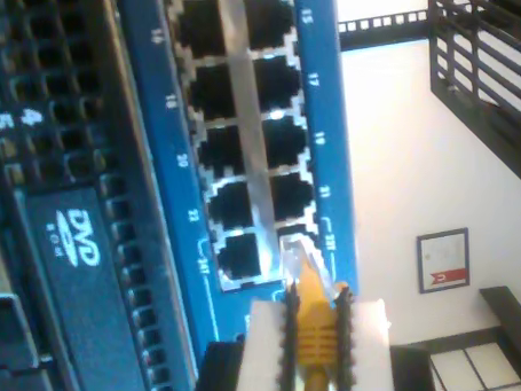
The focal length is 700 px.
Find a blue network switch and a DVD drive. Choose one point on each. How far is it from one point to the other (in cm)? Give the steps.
Blue network switch: at (318, 64), depth ≈ 15.2 cm
DVD drive: at (65, 272), depth ≈ 14.8 cm
Difference across the image ≈ 6.9 cm
Depth difference = 15.2 - 14.8 = 0.4 cm
Straight-line distance = √(difference across the image² + depth difference²) = √(6.9² + 0.4²) = 6.9 cm
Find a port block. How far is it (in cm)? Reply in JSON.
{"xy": [230, 162], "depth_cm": 15.8}
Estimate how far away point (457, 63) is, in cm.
55.6
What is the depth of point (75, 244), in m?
0.145
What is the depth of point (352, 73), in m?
4.125
